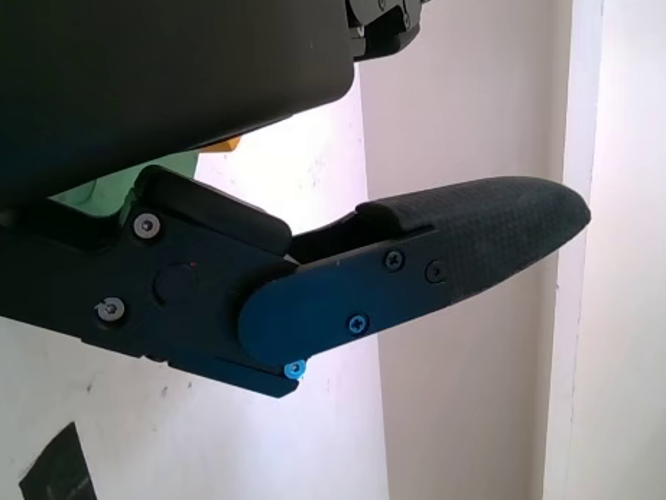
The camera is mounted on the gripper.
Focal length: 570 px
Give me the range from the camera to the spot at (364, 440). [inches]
28.0 inches.

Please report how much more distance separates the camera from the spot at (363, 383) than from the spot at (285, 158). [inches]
11.1 inches.

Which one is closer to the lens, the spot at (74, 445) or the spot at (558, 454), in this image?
The spot at (74, 445).

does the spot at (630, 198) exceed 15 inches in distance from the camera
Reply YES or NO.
YES.

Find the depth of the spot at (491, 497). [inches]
33.3 inches.

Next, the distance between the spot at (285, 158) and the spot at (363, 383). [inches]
14.5 inches.

